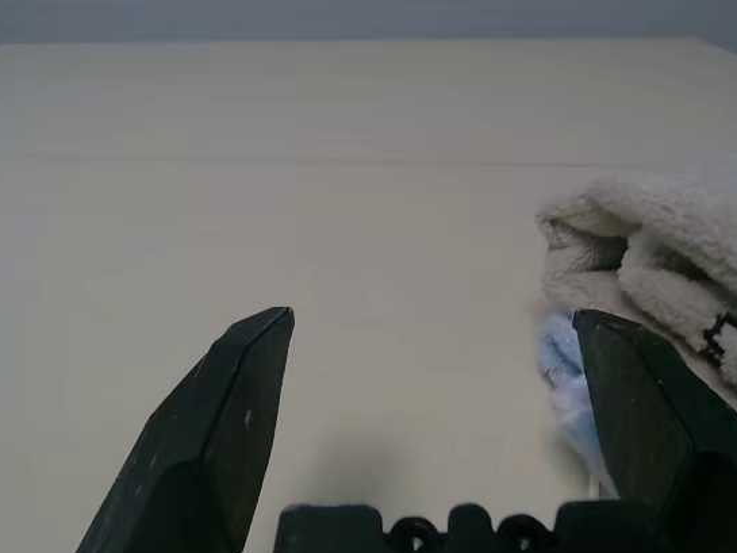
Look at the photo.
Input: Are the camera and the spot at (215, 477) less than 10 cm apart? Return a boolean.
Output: True
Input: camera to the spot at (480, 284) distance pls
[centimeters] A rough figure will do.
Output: Close to 24 cm.
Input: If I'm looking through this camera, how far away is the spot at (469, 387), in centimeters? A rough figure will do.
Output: About 19 cm from the camera.
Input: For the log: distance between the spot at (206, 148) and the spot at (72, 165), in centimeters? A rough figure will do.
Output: They're about 10 cm apart.
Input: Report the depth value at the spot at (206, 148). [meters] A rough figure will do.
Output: I'd estimate 0.43 m.
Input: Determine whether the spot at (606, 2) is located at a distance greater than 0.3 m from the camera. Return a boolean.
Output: True
